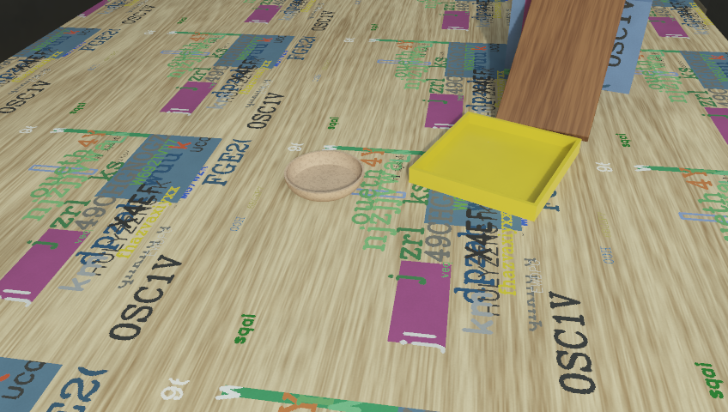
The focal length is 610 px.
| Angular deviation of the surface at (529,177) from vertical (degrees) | 90 degrees |
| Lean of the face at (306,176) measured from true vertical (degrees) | 90 degrees |
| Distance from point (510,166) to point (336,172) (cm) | 12 cm |
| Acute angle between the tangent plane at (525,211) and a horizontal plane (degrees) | 90 degrees |
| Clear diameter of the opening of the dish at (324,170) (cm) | 5 cm |
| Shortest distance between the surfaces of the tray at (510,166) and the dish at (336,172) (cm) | 3 cm |
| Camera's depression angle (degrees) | 36 degrees |
